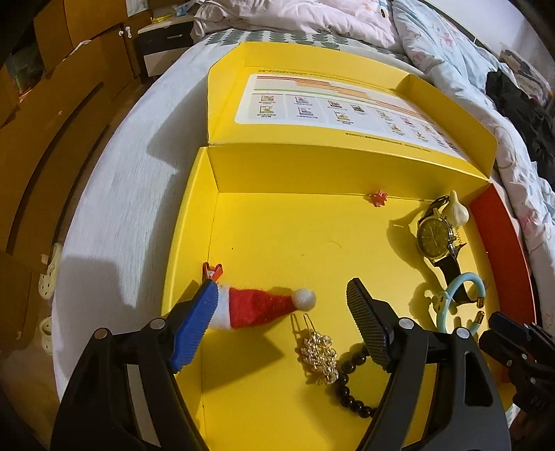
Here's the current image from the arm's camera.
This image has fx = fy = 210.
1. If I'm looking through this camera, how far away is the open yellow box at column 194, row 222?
12.9 centimeters.
